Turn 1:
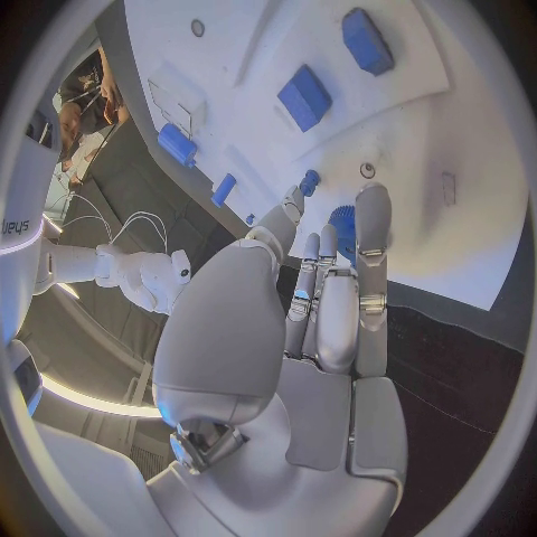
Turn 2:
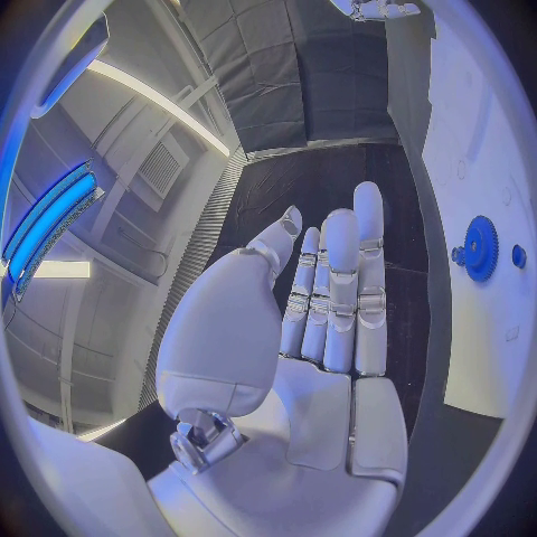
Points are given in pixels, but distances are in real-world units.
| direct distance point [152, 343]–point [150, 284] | 484 mm |
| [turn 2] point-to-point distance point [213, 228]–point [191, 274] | 363 mm |
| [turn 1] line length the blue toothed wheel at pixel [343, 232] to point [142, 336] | 1530 mm |
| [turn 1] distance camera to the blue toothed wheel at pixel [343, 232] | 117 mm |
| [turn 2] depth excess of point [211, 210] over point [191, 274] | 205 mm |
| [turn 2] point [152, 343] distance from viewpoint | 1064 mm |
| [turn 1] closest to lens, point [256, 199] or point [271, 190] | point [271, 190] |
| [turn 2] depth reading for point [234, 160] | 1562 mm |
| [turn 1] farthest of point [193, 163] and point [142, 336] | point [142, 336] |
